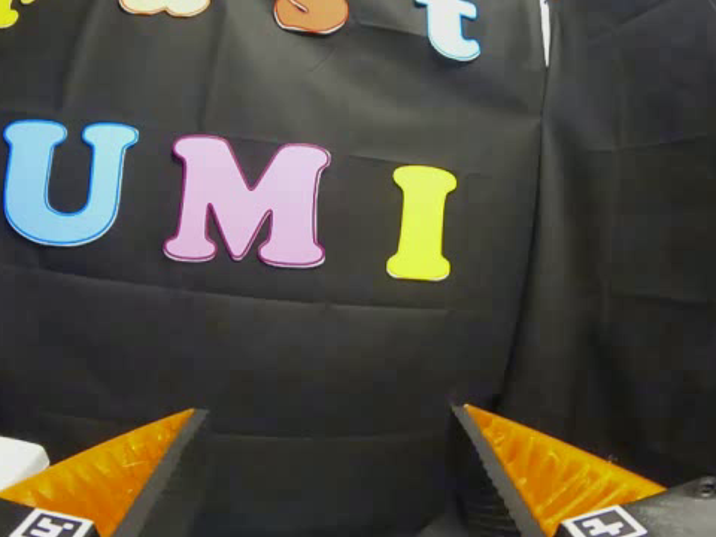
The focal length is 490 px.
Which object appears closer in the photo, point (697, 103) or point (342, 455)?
point (697, 103)

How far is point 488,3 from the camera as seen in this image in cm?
131.6

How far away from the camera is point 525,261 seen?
1256mm

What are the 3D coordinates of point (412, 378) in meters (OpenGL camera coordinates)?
(0.130, -0.303, -1.140)

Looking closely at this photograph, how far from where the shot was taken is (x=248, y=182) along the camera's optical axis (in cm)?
105.7

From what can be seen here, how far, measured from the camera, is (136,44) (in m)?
1.018

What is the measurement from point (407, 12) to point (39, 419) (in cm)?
156.2

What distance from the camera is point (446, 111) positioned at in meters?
1.225

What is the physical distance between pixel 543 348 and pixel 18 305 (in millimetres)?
1239

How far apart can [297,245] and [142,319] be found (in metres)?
0.388

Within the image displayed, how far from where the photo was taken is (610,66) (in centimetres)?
108.1

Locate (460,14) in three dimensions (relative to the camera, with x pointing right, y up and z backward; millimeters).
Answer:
(324, 877, -1277)

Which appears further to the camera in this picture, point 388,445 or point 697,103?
point 388,445

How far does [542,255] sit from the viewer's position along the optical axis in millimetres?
1227

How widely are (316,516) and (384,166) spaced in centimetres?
102.5

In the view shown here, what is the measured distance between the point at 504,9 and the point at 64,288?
157.1cm

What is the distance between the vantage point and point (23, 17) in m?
0.937

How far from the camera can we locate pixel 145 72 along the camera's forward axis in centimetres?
101.7

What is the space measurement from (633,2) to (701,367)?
107.6cm

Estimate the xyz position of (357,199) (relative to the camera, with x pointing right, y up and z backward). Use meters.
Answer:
(-0.001, 0.184, -1.125)
